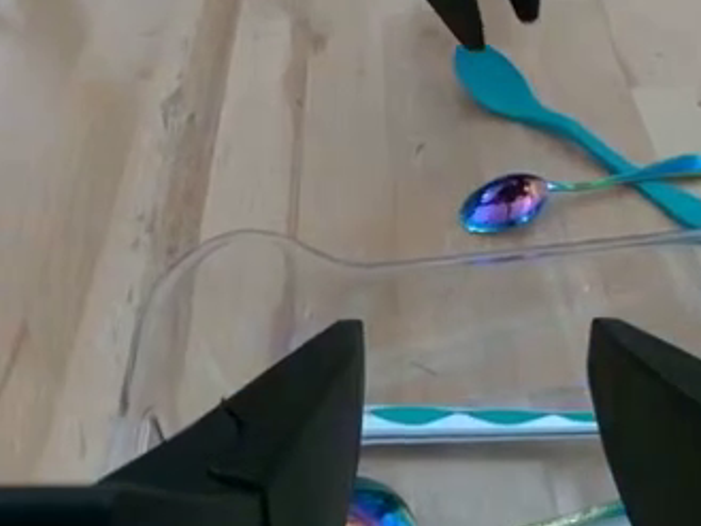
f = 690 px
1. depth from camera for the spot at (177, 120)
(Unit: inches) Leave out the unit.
15.4
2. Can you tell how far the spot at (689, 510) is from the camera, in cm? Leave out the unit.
7.4
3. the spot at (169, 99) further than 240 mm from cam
yes
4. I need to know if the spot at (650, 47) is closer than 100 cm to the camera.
yes
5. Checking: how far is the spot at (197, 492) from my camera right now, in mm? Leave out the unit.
58
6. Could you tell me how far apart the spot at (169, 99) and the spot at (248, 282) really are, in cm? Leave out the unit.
14.4
